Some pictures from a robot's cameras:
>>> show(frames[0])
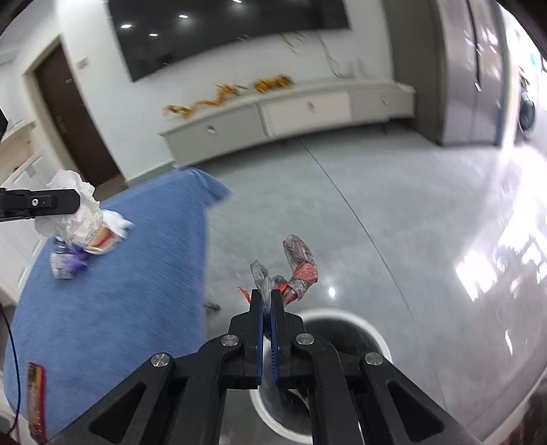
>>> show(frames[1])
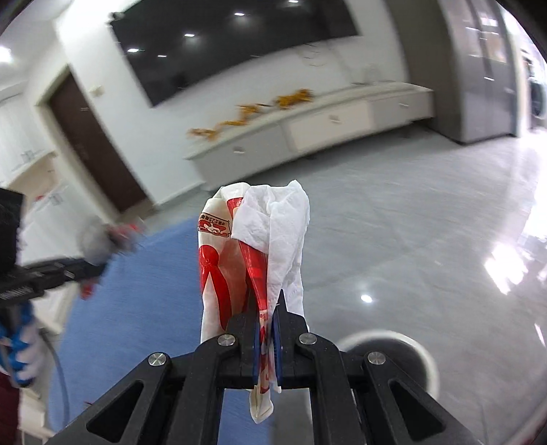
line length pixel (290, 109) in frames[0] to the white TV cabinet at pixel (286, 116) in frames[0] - 0.05 m
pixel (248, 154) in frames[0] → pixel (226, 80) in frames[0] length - 0.57 m
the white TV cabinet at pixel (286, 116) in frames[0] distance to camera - 1.27 m
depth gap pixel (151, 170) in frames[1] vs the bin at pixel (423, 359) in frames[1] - 1.30 m
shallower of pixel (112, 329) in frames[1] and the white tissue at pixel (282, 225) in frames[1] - The white tissue at pixel (282, 225) in frames[1]
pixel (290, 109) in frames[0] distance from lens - 1.25 m
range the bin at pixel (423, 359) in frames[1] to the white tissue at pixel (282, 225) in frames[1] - 0.40 m
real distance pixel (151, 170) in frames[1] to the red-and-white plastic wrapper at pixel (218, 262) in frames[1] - 1.80 m
